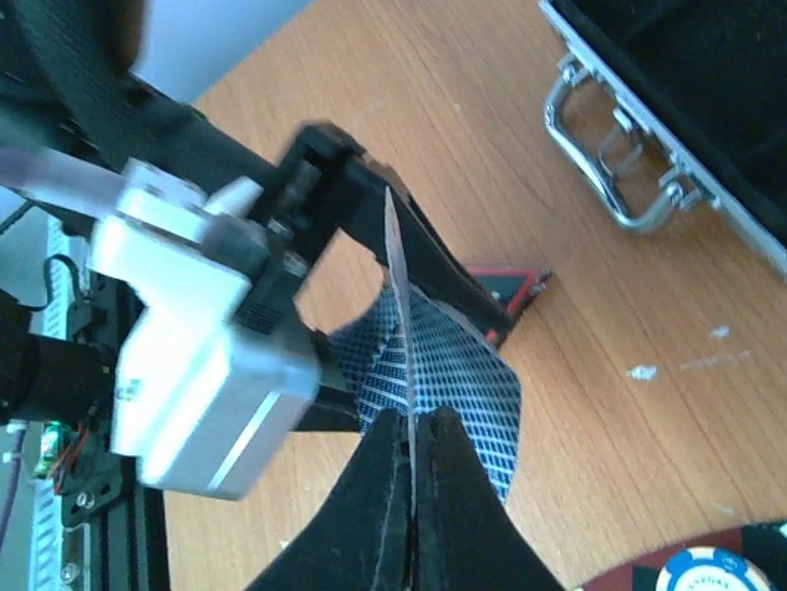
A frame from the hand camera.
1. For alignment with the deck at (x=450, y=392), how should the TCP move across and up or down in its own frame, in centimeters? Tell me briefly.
The gripper should go 0.8 cm right and 4.1 cm down.
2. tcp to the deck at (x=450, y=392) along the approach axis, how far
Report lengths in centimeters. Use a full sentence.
The remaining forward travel before the fingers are even with the deck at (x=450, y=392) is 5.4 cm.
